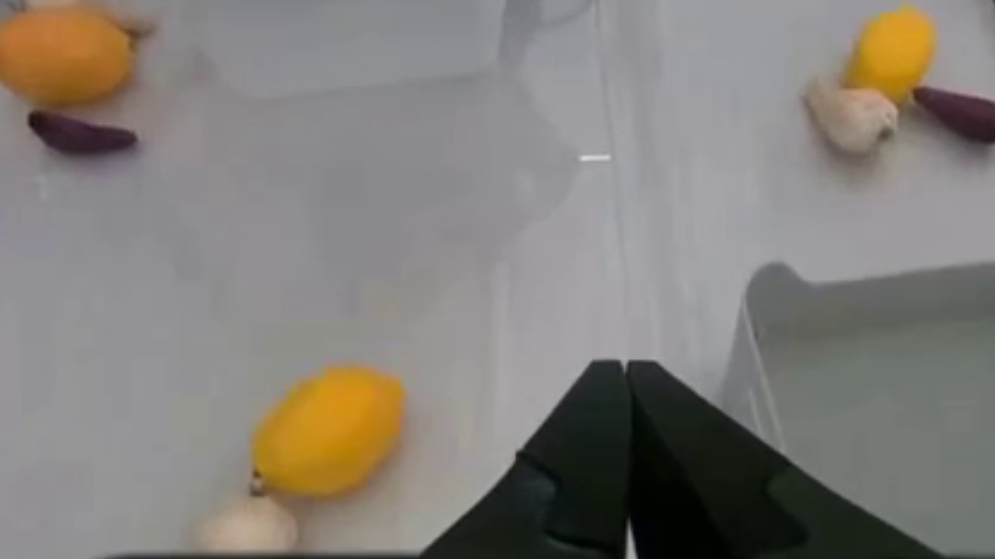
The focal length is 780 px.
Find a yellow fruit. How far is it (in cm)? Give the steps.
Location: (327, 433)
Edge pixels: (280, 487), (383, 374)
Size in the image = √((383 - 280)² + (487 - 374)²) = 153 px
Physical size ≈ 6.3 cm
Distance = focal length · physical size / size in the image = 780 · 6.3 / 153 = 32.1 cm
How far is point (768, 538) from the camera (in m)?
0.061
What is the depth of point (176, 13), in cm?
51.7
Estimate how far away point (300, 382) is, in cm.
34.7
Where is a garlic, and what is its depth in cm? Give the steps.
Location: (854, 116)
Edge pixels: (810, 111), (895, 127)
Size in the image = √((895 - 810)² + (127 - 111)²) = 86 px
Physical size ≈ 4.9 cm
Distance = focal length · physical size / size in the image = 780 · 4.9 / 86 = 44.4 cm
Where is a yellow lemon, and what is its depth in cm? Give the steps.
Location: (893, 56)
Edge pixels: (860, 40), (927, 64)
Size in the image = √((927 - 860)² + (64 - 40)²) = 71 px
Physical size ≈ 4.3 cm
Distance = focal length · physical size / size in the image = 780 · 4.3 / 71 = 47.2 cm
